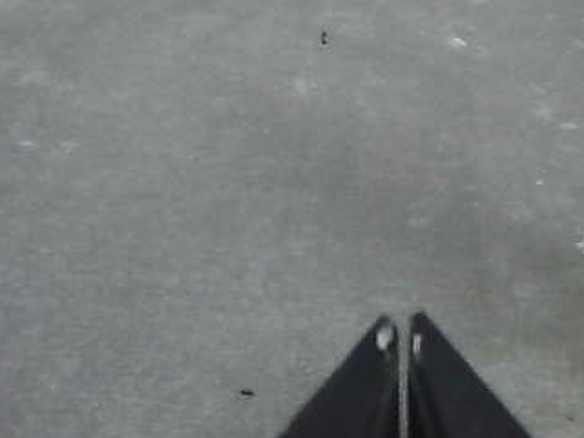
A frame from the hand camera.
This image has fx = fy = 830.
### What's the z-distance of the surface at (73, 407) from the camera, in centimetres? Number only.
26.4

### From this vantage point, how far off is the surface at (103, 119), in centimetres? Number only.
38.7

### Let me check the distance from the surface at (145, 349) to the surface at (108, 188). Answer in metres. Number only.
0.089

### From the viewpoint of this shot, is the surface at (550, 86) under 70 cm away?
yes

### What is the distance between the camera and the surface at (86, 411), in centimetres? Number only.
26.2

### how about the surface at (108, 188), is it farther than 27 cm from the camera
yes

